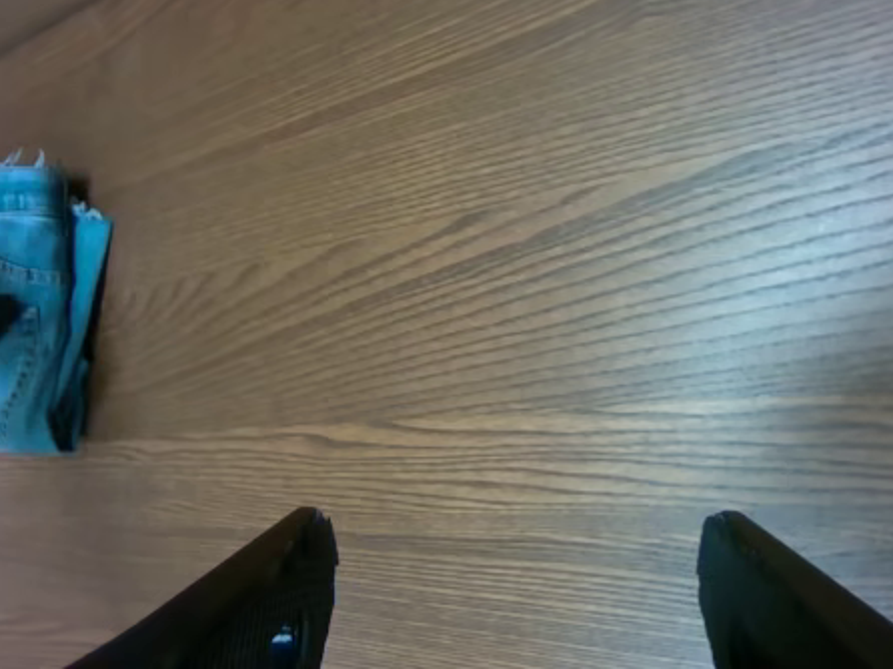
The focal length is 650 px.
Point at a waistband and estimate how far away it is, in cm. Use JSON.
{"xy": [3, 189], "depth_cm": 52.1}
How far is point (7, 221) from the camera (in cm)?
52.1
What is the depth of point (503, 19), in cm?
37.7
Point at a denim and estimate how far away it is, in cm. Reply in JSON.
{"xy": [15, 241], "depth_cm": 52.1}
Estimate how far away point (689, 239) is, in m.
0.33
